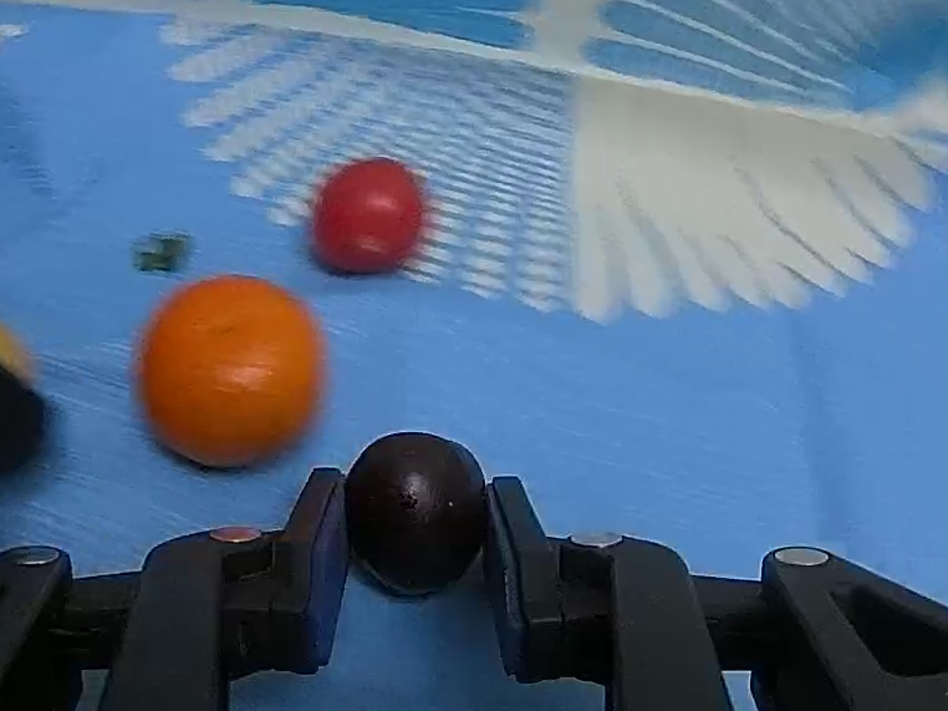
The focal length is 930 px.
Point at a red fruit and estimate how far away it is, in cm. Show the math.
Location: (368, 213)
Opposite edges: (311, 216), (429, 216)
Size in pixels = 429 - 311 = 118 px
True size ≈ 2.9 cm
Distance = focal length * true size / size in pixels = 930 * 2.9 / 118 = 22.9 cm
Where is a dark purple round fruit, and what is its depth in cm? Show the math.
Location: (414, 527)
Opposite edges: (416, 432), (416, 597)
Size in pixels = 597 - 432 = 165 px
True size ≈ 2.5 cm
Distance = focal length * true size / size in pixels = 930 * 2.5 / 165 = 14.1 cm
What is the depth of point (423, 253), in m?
0.23
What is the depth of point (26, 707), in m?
0.07
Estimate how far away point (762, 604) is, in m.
0.09
